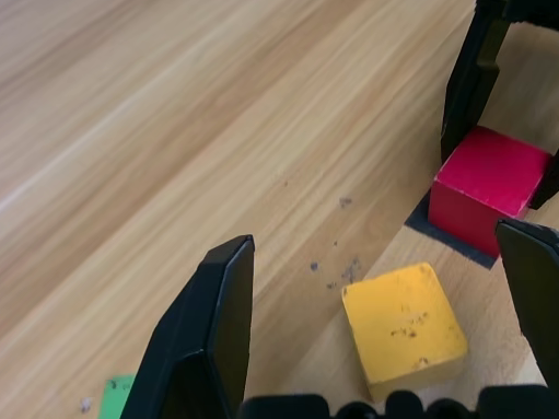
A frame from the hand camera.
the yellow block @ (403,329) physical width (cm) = 4
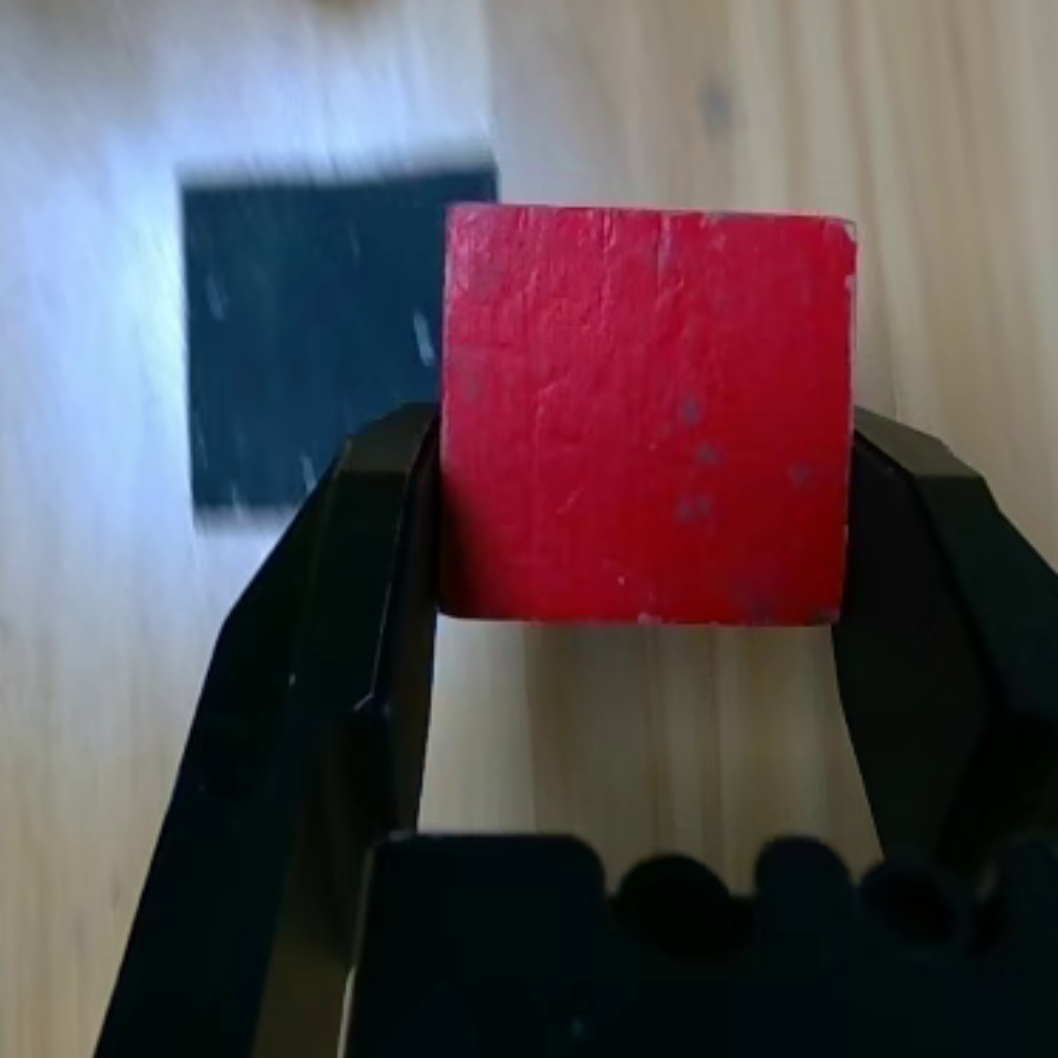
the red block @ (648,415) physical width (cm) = 4
